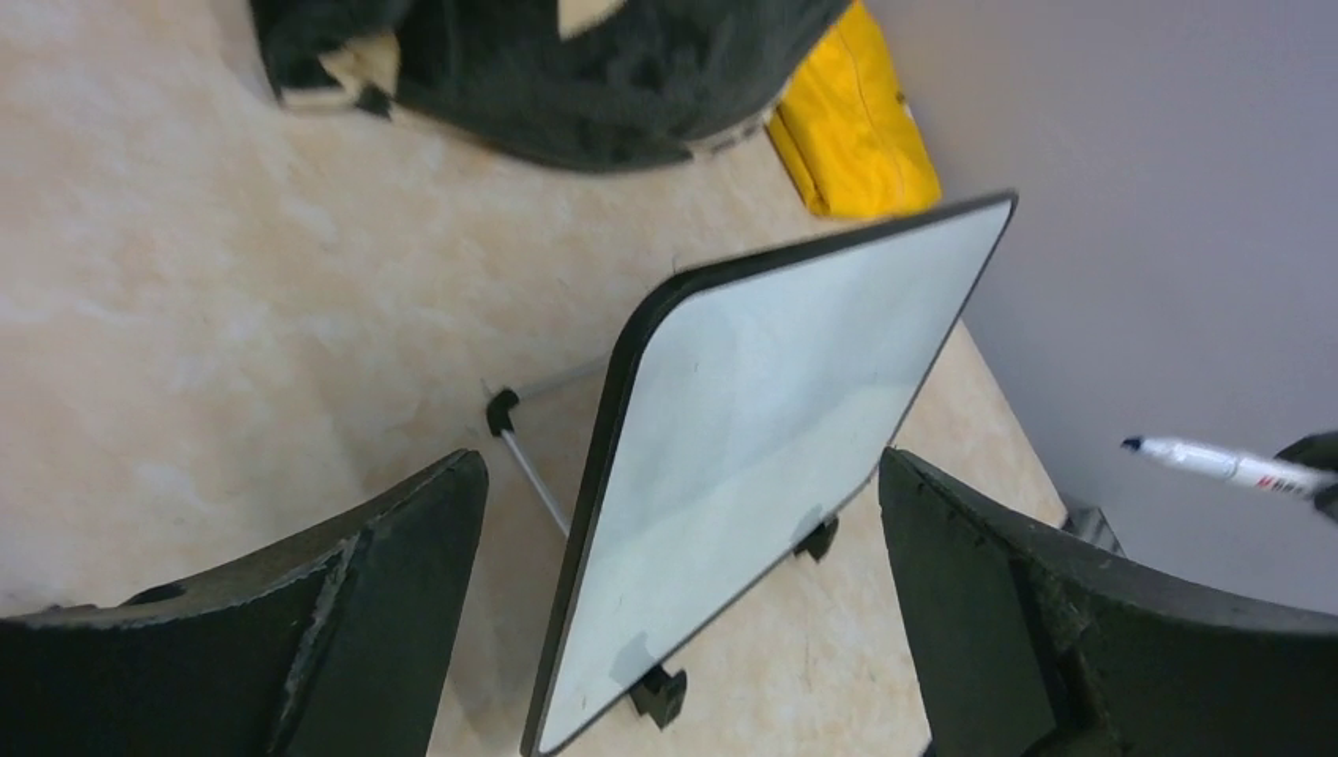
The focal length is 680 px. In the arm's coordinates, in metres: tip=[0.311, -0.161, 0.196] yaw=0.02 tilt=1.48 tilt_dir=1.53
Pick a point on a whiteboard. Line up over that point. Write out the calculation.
Whiteboard: at (778, 347)
Where the gripper would land: (579, 530)
Error right in the picture ≈ 0.050 m
Error up in the picture ≈ 0.064 m
Picture right, in the arm's axes = (cos(yaw), sin(yaw)) = (cos(0.02), sin(0.02)) = (1.000, 0.020)
Picture up, in the arm's axes = (-sin(yaw), cos(yaw)) = (-0.020, 1.000)
Move = error right * picture right + error up * picture up = 0.050 * (1.000, 0.020) + 0.064 * (-0.020, 1.000) = (0.049, 0.065) m
Target = tip + move = (0.311, -0.161) + (0.049, 0.065) = (0.360, -0.096) m
Distance to move = sqrt(0.049^2 + 0.065^2) = 0.081 m
Lined up to begin with (within 0.02 m)? 0.081 >= 0.02, so no
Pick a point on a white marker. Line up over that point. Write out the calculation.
White marker: at (1252, 472)
Where the gripper would land: (579, 530)
Error right in the picture ≈ 0.152 m
Error up in the picture ≈ 0.017 m
Picture right, in the arm's axes = (cos(yaw), sin(yaw)) = (cos(0.02), sin(0.02)) = (1.000, 0.020)
Picture up, in the arm's axes = (-sin(yaw), cos(yaw)) = (-0.020, 1.000)
Move = error right * picture right + error up * picture up = 0.152 * (1.000, 0.020) + 0.017 * (-0.020, 1.000) = (0.152, 0.020) m
Target = tip + move = (0.311, -0.161) + (0.152, 0.020) = (0.463, -0.141) m
Distance to move = sqrt(0.152^2 + 0.020^2) = 0.153 m
Lined up to begin with (within 0.02 m)? 0.153 >= 0.02, so no
